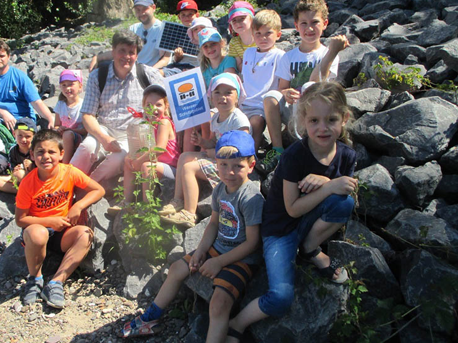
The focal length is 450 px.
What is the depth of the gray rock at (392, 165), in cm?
349.8
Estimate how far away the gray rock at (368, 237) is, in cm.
305.9
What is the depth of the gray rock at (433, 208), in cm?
323.2
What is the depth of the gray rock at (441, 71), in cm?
428.5
